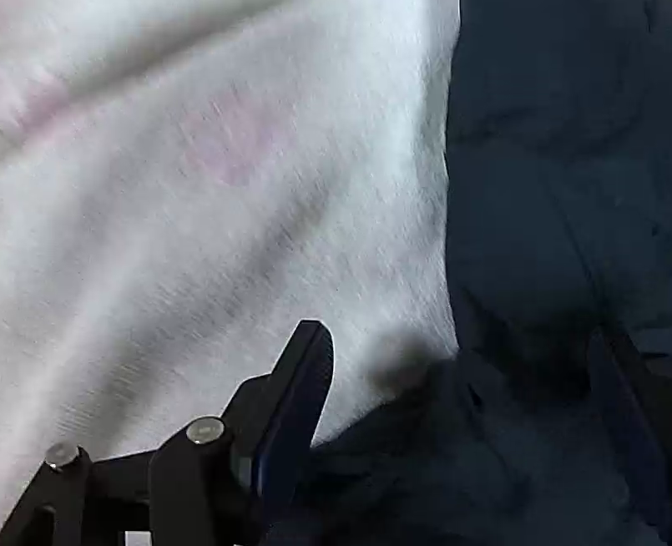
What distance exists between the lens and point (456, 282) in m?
0.14

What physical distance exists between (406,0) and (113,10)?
11.8 cm

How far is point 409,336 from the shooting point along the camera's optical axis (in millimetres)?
149

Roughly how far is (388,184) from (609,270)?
0.07m

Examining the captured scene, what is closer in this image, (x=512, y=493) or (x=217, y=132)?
(x=512, y=493)

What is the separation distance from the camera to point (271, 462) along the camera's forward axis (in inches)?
3.14

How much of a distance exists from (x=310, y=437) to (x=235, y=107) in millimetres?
109

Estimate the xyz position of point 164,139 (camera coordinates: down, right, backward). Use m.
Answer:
(-0.040, -0.057, -0.156)

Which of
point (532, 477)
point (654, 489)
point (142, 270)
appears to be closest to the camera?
point (654, 489)

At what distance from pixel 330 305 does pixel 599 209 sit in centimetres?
8.4

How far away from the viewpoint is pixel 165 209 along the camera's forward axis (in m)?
0.15

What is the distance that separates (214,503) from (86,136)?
0.430 feet

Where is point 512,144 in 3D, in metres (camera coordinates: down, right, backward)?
(-0.038, 0.051, -0.141)

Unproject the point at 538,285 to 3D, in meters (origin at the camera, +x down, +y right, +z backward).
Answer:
(0.004, 0.055, -0.132)

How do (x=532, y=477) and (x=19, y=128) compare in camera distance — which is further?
(x=19, y=128)

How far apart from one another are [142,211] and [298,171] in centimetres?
5.1

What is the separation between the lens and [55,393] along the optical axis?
13.5 cm

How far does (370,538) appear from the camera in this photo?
0.12 metres

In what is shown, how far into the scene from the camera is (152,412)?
0.14 meters

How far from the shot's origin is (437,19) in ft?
0.59

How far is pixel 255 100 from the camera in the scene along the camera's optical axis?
16.3cm

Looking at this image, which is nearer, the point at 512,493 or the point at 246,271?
the point at 512,493

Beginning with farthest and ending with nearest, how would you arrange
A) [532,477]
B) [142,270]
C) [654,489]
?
[142,270]
[532,477]
[654,489]
